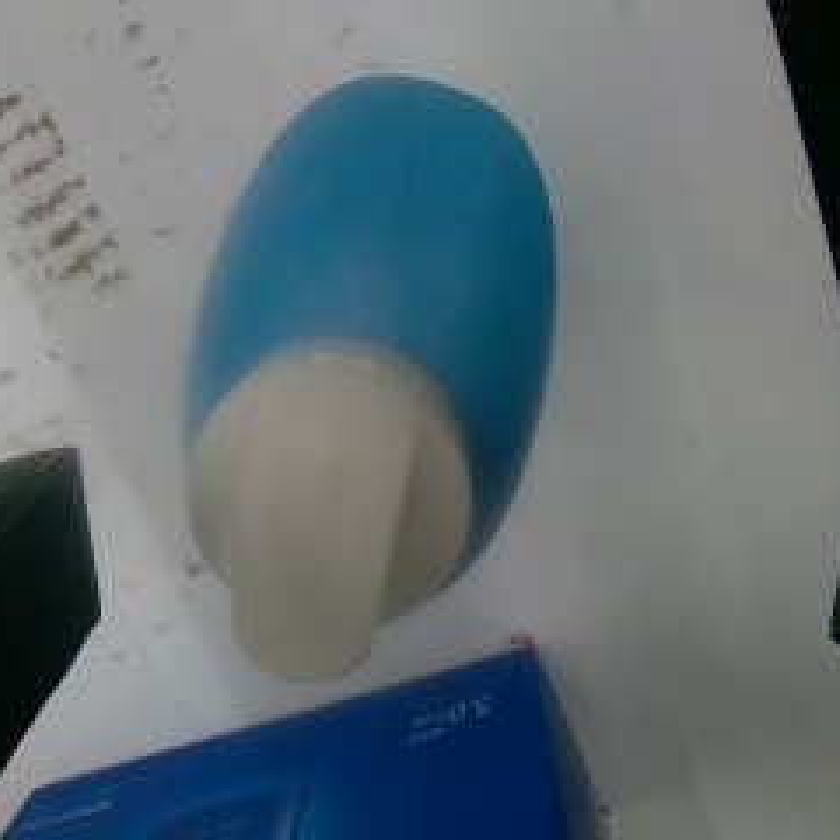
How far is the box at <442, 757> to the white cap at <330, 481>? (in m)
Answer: Around 0.22 m.
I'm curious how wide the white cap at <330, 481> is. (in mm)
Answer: My estimate is 32 mm.
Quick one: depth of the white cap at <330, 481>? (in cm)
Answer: Estimated at 8 cm.
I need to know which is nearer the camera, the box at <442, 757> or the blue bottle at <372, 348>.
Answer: The blue bottle is closest.
